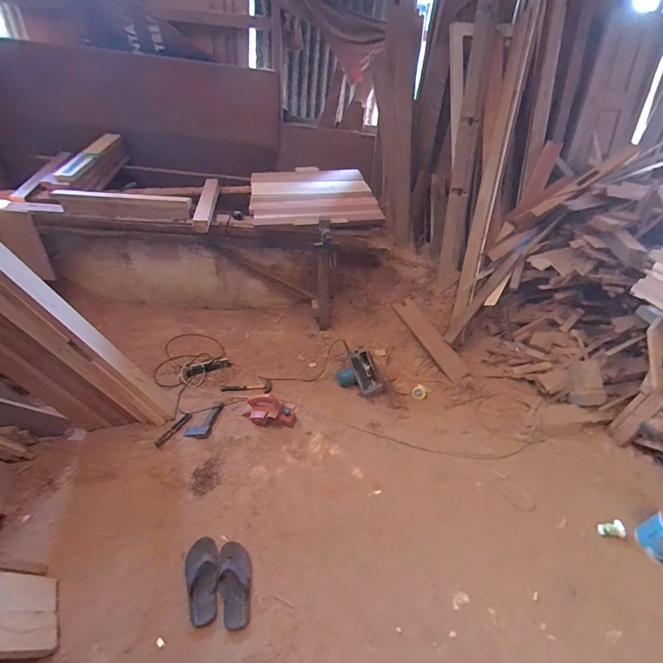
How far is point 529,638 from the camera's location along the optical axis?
1304mm

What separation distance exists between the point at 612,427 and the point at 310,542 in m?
1.73

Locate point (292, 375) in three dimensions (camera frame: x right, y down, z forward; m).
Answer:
(-0.238, 0.269, 2.212)

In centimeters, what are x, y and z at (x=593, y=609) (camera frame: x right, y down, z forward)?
(100.5, 106.4, 140.1)

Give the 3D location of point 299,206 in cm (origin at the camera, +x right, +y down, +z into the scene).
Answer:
(-20.5, -79.0, 231.7)

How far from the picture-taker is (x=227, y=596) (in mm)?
1293

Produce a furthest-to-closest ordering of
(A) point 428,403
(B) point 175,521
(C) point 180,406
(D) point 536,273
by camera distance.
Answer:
(D) point 536,273, (A) point 428,403, (C) point 180,406, (B) point 175,521

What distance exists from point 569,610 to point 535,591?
4.87 inches

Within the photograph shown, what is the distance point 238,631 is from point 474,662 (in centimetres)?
80.5

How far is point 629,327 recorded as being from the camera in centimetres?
212.6

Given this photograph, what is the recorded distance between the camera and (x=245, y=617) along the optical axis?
1268 millimetres

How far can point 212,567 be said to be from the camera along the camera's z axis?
1.34 m

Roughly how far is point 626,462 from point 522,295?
1.11 m

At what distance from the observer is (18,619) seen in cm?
111.4

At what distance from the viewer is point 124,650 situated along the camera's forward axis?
1.17 metres

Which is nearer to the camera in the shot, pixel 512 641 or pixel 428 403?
pixel 512 641

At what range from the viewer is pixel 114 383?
1.70 meters

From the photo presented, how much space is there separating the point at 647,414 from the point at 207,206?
2.73 m

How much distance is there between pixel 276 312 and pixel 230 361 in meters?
0.54

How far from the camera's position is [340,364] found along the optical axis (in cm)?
221.5

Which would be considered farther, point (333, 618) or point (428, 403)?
point (428, 403)

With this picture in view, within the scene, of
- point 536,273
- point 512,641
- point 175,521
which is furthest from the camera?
point 536,273

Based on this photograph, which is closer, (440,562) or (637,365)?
(440,562)
